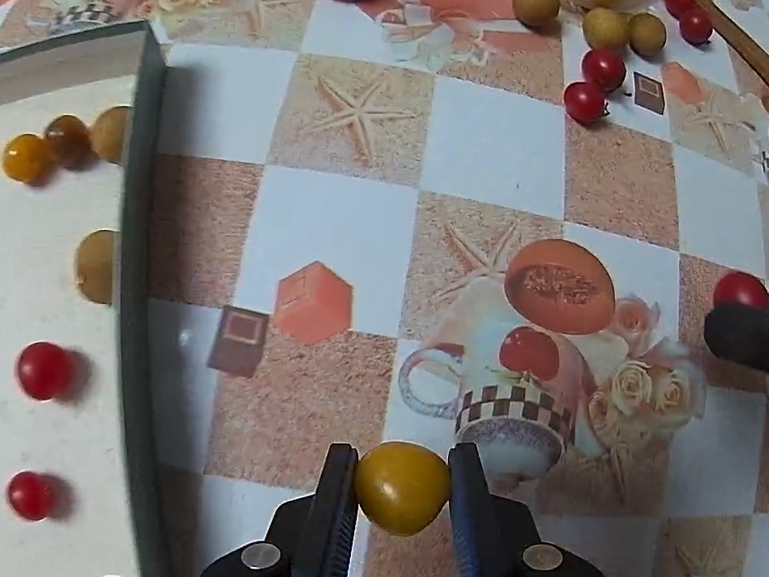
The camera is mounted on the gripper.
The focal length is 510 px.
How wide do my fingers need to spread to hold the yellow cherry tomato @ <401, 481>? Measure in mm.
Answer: Approximately 21 millimeters.
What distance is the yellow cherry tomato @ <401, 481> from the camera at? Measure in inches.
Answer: It's about 4.3 inches away.
